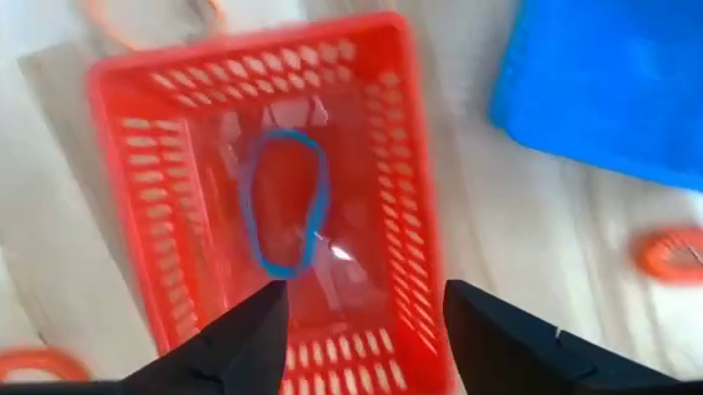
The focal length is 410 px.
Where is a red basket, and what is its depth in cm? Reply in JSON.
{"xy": [128, 188], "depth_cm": 14.5}
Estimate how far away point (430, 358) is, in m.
0.177
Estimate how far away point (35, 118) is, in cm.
19.0
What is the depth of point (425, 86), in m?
0.198
